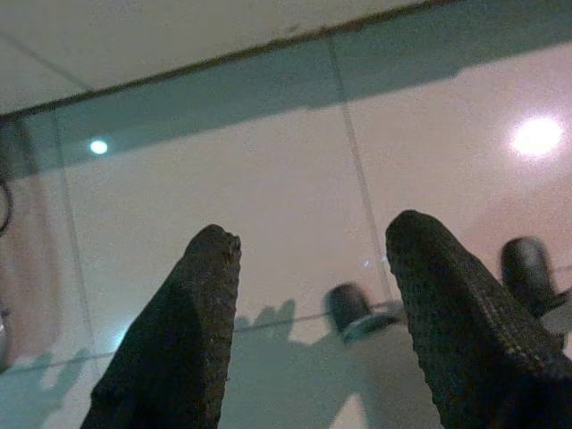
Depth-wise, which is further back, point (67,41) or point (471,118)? point (471,118)
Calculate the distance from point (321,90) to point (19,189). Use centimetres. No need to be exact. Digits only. 60
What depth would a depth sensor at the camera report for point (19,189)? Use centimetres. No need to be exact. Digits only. 69
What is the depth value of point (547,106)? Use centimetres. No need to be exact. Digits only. 63
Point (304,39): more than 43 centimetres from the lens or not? yes
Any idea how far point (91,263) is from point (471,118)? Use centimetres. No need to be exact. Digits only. 73
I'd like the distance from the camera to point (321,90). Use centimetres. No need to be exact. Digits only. 65
